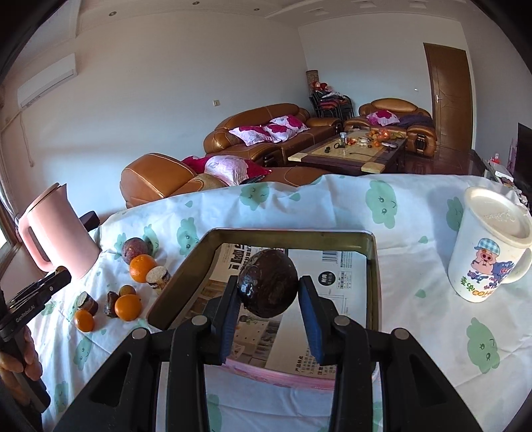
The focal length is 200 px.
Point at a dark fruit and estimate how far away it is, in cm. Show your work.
Location: (266, 285)
Endpoints: (248, 310), (288, 257)
Span in pixels = √((288 − 248)² + (310 − 257)²) = 66 px
Actual span ≈ 3.7 cm
Distance = focal length × actual span ÷ span in pixels = 200 × 3.7 ÷ 66 = 11.2 cm
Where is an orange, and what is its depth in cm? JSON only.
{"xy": [141, 264], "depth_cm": 25.8}
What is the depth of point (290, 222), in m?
0.252
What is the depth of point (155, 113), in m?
1.875
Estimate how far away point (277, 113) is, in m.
2.880
